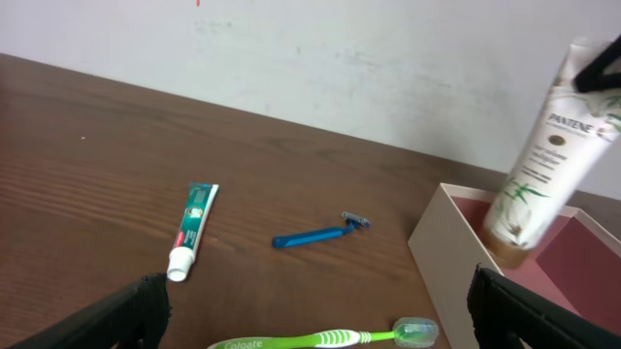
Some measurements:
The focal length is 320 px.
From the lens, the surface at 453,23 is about 0.514 m away.
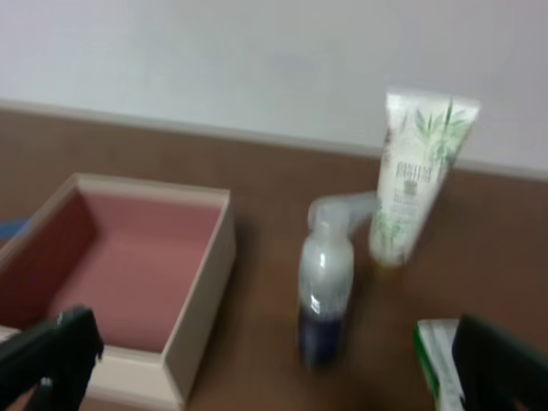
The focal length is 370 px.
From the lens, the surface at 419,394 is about 0.330 m away.
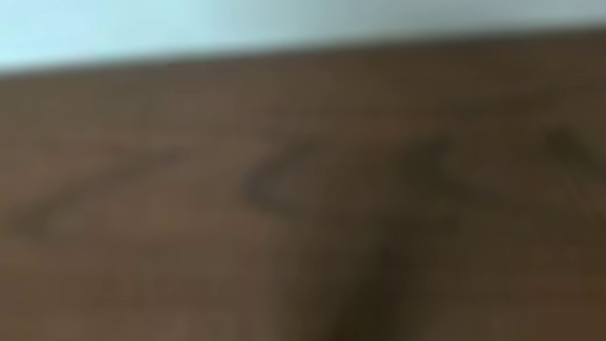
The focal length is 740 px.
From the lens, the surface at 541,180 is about 0.407 m away.
